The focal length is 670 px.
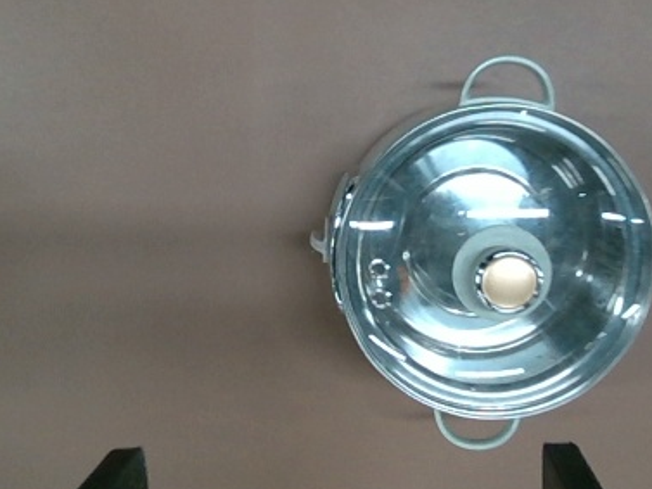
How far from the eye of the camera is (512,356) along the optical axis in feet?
1.796

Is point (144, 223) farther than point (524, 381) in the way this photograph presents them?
Yes

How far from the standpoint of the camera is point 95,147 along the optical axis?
0.639 m

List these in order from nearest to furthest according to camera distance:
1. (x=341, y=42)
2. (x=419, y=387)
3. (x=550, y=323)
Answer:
(x=419, y=387)
(x=550, y=323)
(x=341, y=42)

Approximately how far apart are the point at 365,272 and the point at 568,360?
180 millimetres

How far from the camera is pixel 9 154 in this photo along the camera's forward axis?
64.7 centimetres

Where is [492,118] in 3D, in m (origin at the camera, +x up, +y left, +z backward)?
(0.096, -0.126, -0.494)

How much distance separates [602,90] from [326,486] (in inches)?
18.37

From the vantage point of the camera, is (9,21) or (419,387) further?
(9,21)

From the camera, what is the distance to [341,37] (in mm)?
603

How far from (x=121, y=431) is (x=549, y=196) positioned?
1.534ft

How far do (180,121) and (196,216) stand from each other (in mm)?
89

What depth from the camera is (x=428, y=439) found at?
2.167 feet

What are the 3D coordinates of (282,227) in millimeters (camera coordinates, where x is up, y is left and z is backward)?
(17, 39, -637)

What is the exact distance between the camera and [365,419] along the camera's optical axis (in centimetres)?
66.2

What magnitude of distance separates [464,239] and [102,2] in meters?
0.391

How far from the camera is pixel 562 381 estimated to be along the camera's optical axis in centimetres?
52.1

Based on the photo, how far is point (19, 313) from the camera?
0.673 m

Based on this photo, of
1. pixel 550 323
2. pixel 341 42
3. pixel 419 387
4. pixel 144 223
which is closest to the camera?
pixel 419 387

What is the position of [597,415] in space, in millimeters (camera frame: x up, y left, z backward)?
(-169, -267, -642)

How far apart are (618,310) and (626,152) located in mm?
166

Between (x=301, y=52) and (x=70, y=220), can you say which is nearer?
(x=301, y=52)

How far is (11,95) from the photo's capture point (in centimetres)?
63.8
